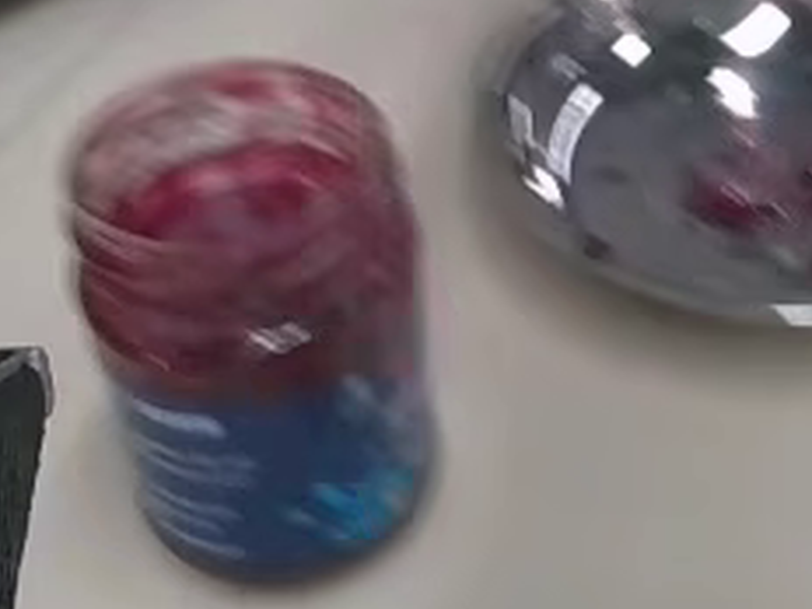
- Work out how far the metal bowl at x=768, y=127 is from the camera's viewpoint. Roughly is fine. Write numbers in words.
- Three hundred forty millimetres.
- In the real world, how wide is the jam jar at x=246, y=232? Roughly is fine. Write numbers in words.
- Fifty-one millimetres.
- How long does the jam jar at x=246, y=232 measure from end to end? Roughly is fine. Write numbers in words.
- Ninety-two millimetres.
